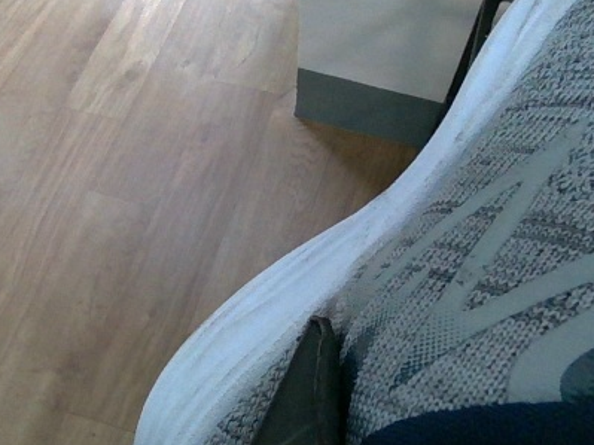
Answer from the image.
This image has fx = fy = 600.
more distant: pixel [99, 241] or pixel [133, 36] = Pixel [133, 36].
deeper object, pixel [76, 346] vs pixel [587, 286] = Pixel [76, 346].
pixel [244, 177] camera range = 0.818 meters.
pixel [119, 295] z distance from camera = 0.726 meters.
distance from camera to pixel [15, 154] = 0.814 meters.
